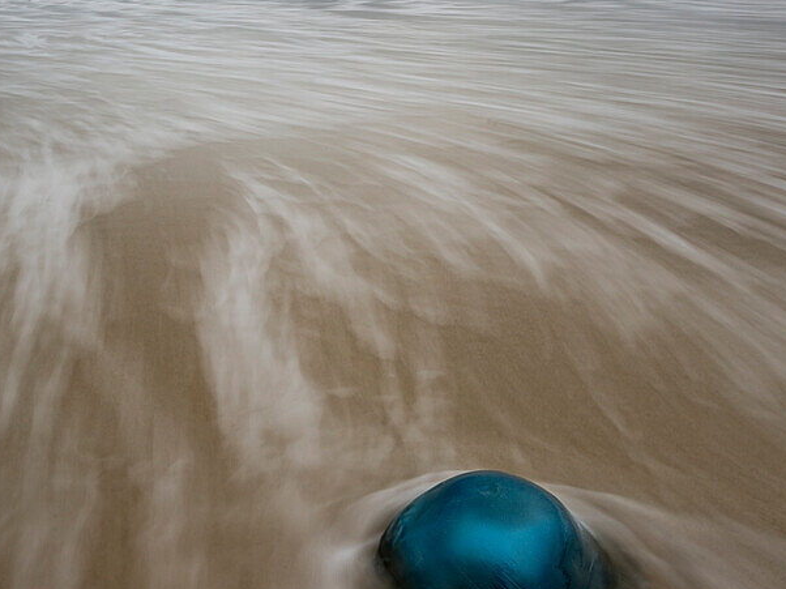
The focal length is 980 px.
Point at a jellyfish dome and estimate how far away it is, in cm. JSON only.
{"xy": [492, 559], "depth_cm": 108.9}
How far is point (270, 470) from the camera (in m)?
1.417
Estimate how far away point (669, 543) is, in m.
1.262
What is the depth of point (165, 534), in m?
1.299
